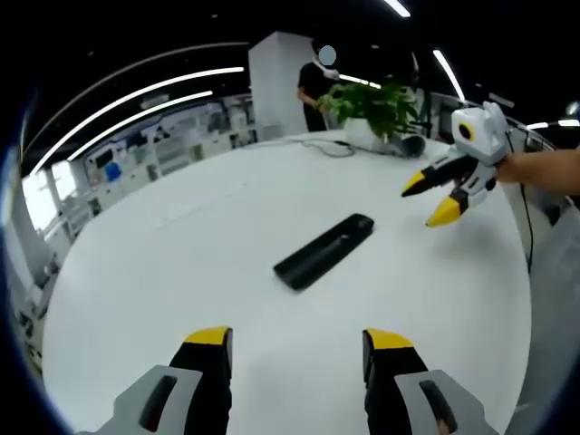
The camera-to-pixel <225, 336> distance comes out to 8.5 centimetres.
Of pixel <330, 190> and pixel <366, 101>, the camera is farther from pixel <366, 101>.
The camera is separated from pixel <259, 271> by 21.5 centimetres.
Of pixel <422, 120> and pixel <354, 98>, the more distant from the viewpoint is pixel <422, 120>.
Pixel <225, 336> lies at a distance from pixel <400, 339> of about 9.2 centimetres.
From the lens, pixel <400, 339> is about 8.0 centimetres away.
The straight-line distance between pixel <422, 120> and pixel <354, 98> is 143.1 centimetres.
